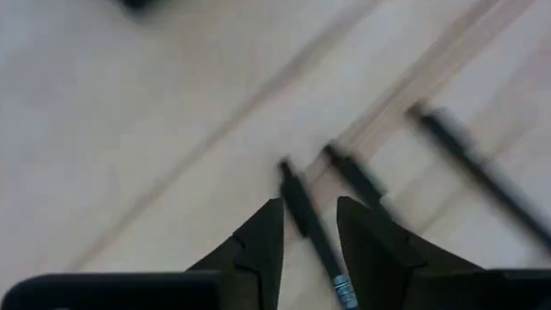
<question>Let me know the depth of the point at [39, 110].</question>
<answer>15.0cm.</answer>
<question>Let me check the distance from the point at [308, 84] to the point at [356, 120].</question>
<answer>3.5cm.</answer>
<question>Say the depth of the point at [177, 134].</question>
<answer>15.8cm.</answer>
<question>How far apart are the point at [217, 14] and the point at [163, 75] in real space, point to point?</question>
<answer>4.5cm.</answer>
